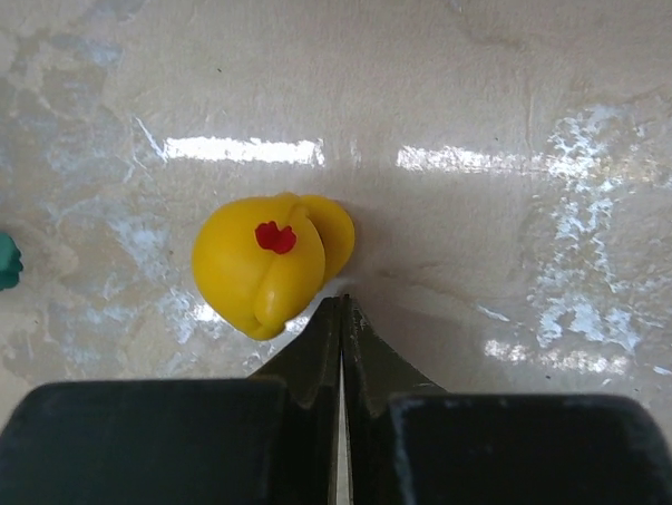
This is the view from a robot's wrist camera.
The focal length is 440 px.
depth of pixel (122, 91)	165 mm.
depth of pixel (208, 193)	161 mm.
depth of pixel (252, 65)	152 mm.
depth of pixel (119, 106)	166 mm.
depth of pixel (495, 168)	136 mm.
